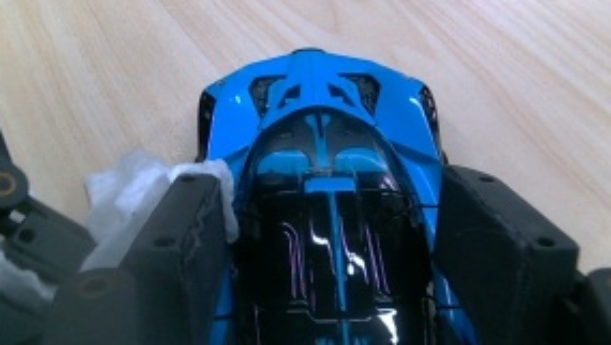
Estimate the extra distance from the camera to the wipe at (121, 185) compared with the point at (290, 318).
0.028 meters.
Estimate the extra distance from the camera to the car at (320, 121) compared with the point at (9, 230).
0.034 meters.
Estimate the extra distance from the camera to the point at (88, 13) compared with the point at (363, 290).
0.099 meters.
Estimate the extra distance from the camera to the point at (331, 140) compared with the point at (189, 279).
0.052 meters.
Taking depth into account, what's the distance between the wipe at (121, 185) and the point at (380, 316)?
0.067 meters.
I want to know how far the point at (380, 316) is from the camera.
0.080 meters.
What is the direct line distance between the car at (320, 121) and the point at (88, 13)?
0.117 meters.
